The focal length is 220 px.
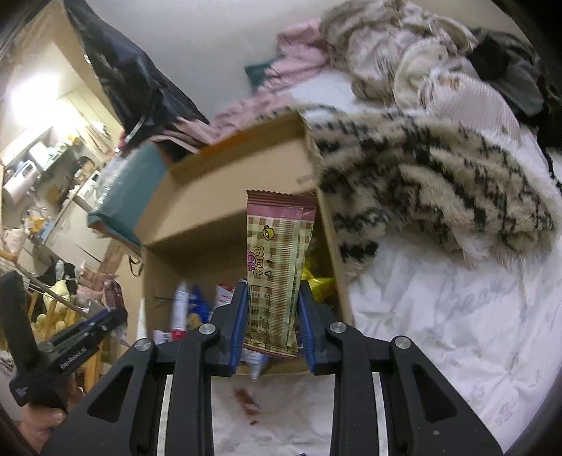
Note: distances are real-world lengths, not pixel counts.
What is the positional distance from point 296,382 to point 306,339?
0.713 ft

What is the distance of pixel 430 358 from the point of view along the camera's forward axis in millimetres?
168

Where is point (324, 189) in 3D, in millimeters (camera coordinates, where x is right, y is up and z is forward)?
(75, 63, 303)

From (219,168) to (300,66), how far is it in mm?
1065

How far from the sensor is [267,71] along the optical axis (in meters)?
1.031

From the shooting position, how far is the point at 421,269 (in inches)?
9.07

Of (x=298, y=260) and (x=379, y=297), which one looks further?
(x=379, y=297)

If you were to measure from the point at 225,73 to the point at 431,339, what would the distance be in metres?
1.676

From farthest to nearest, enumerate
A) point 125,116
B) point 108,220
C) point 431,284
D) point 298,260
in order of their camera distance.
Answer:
point 125,116 > point 108,220 > point 431,284 > point 298,260

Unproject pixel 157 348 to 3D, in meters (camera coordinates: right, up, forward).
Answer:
(-0.046, -0.046, 0.069)

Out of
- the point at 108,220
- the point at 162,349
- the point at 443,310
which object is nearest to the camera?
the point at 162,349

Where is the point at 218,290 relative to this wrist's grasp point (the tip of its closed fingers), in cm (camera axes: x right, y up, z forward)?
(-8.2, -5.0, 18.4)

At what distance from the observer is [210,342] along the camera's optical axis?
0.239 feet

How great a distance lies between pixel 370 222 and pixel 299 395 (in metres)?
0.244

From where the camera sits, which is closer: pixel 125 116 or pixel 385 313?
pixel 385 313

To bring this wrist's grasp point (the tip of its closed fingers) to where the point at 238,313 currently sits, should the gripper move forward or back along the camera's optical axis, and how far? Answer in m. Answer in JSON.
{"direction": "back", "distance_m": 0.035}

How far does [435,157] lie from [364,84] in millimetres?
480

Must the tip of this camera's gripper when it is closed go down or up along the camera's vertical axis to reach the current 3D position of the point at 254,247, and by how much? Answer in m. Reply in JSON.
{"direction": "up", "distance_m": 0.029}

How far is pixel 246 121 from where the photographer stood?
0.952 m

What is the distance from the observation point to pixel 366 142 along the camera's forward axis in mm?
244

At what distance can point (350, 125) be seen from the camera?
0.930 feet

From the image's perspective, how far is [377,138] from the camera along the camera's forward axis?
235 mm

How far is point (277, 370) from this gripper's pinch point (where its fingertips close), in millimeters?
122

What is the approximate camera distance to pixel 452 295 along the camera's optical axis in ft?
0.617

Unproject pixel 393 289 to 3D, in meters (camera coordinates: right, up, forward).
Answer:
(0.158, -0.073, 0.243)

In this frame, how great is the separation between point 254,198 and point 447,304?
256 millimetres

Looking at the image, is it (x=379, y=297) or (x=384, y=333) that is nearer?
(x=384, y=333)
